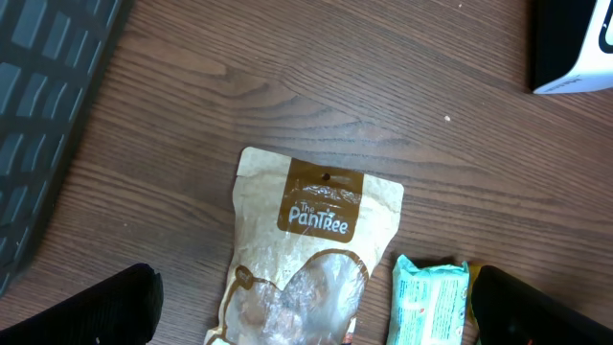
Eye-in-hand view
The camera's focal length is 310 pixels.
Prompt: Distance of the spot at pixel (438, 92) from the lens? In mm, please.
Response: The depth is 307mm.

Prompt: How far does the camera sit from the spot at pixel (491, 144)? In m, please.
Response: That's 0.318m.

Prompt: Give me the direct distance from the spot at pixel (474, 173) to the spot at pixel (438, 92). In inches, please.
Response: 3.6in

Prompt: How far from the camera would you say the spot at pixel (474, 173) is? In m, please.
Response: It's roughly 0.318m from the lens.

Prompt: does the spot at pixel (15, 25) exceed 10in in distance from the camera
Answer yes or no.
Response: No.

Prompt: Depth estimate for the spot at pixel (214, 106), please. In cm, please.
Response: Looks like 28.1cm.

